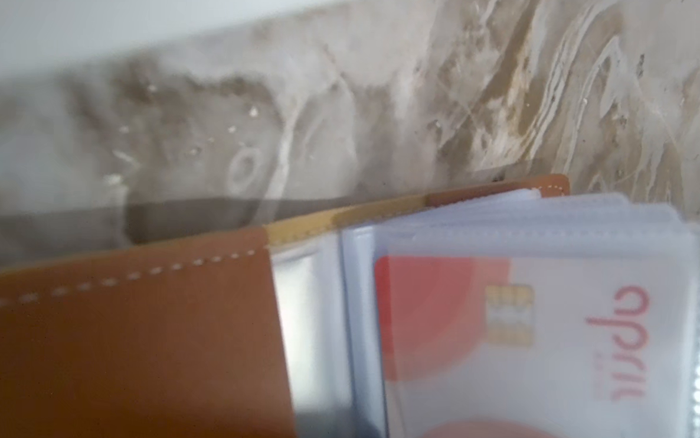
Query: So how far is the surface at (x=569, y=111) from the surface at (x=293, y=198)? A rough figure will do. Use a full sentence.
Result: Measured in 3D, the distance from the surface at (x=569, y=111) to the surface at (x=293, y=198) is 11 cm.
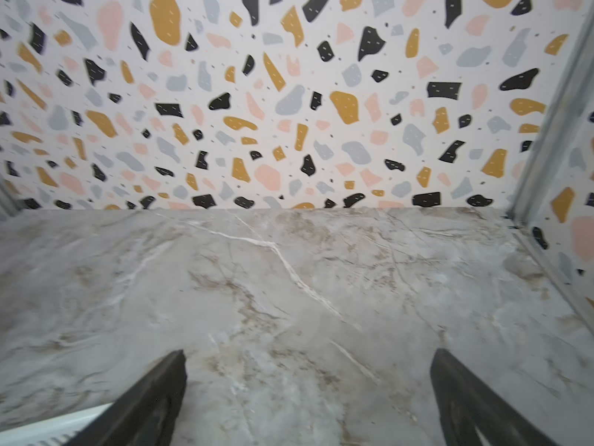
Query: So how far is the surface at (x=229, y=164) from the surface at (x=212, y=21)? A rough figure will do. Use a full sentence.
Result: Measured in 3D, the distance from the surface at (x=229, y=164) to the surface at (x=212, y=21) is 23 cm.
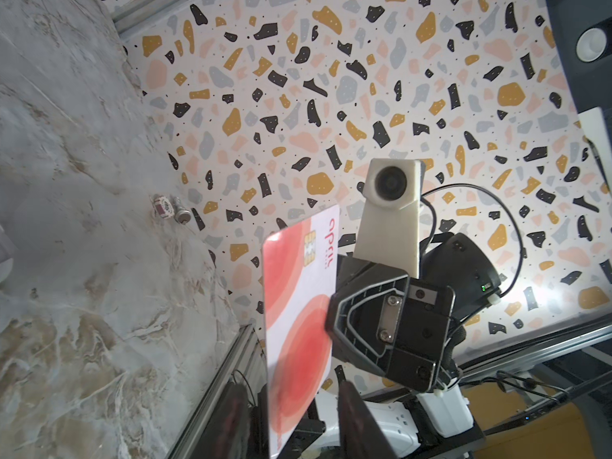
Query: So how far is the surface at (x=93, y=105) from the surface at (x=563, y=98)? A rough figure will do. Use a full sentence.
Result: Measured in 3D, the distance from the surface at (x=93, y=105) to the surface at (x=563, y=98) is 98 cm.
